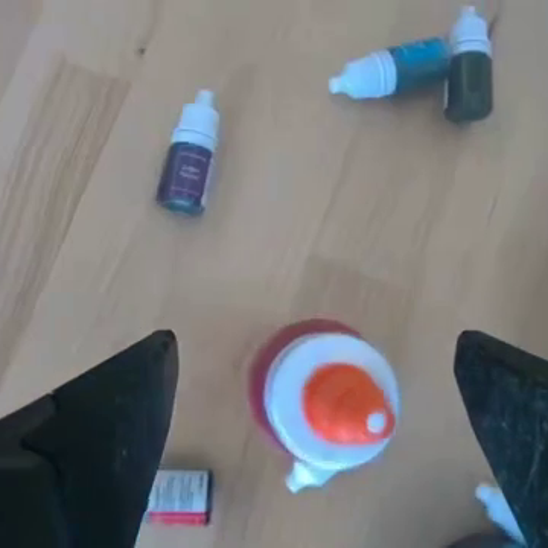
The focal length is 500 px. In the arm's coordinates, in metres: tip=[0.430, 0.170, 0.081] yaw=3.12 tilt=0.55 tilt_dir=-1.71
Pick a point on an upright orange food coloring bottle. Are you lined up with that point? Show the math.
Upright orange food coloring bottle: pixel (326, 399)
Where the gripper would land: (308, 357)
Offset right in the picture ≈ 0.000 m
Offset up in the picture ≈ -0.008 m
Picture right, in the arm's axes = (cos(yaw), sin(yaw)) = (cos(3.12), sin(3.12)) = (-1.000, 0.022)
Picture up, in the arm's axes = (-sin(yaw), cos(yaw)) = (-0.022, -1.000)
Move = offset right × picture right + offset up × picture up = 0.000 × (-1.000, 0.022) + (-0.008) × (-0.022, -1.000) = (0.000, 0.008) m
Target = tip + move = (0.430, 0.170) + (0.000, 0.008) = (0.430, 0.178) m
Distance to move = √(0.000² + 0.008²) = 0.008 m
Lined up (within 0.02 m)? 0.008 < 0.02, so yes
